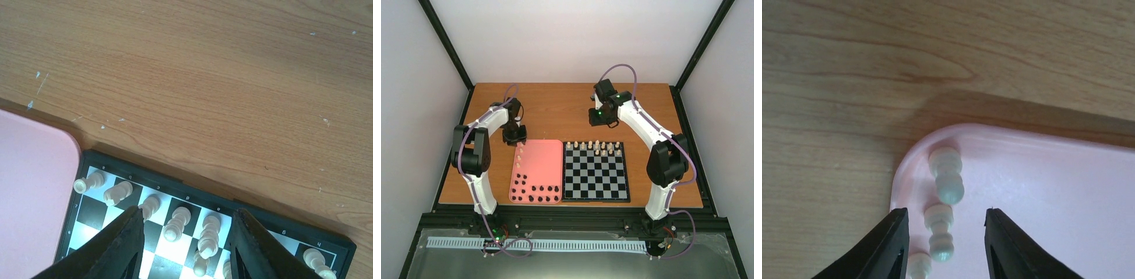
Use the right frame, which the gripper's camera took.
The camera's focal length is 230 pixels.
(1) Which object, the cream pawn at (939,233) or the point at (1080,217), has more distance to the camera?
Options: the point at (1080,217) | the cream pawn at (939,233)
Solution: the point at (1080,217)
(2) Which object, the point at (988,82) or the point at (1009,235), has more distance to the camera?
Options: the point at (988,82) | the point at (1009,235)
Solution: the point at (988,82)
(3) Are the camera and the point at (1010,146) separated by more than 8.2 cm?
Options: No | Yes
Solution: Yes
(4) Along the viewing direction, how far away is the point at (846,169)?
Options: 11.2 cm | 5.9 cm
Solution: 11.2 cm
